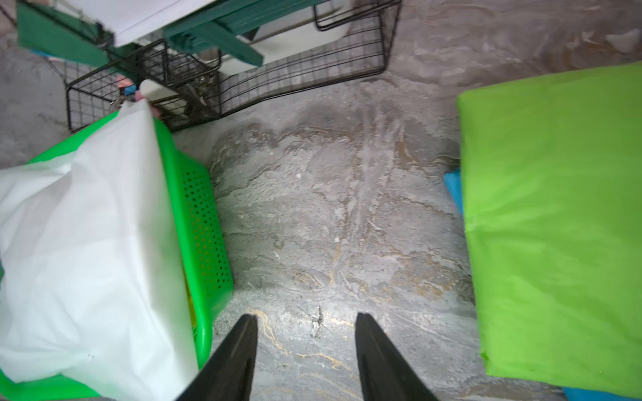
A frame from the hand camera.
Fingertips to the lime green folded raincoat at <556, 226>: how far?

198 millimeters

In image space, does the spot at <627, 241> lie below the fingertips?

no

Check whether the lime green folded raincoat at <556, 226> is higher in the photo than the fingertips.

yes

